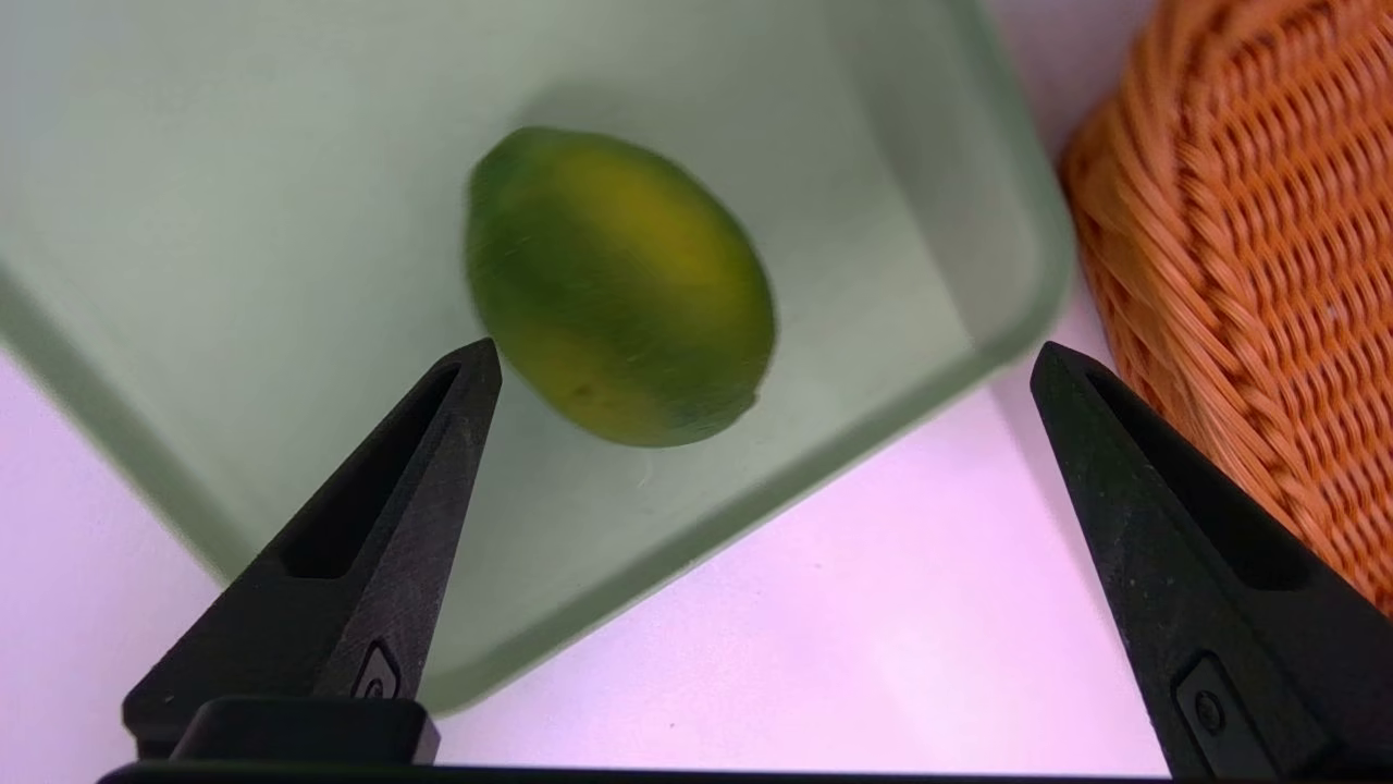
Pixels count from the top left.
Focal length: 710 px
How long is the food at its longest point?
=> 8.7cm.
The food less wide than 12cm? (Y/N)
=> Y.
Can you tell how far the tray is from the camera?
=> 18.2cm.
